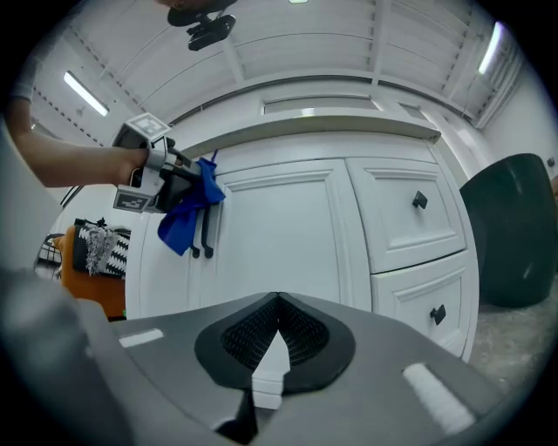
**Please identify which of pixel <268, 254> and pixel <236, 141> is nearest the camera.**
pixel <268, 254>

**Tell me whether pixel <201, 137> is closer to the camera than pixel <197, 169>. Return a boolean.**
false

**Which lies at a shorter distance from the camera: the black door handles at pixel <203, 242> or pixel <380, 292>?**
pixel <380, 292>

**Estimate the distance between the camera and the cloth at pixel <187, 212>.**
roughly 0.226 m

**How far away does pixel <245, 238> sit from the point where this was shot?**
roughly 0.226 m

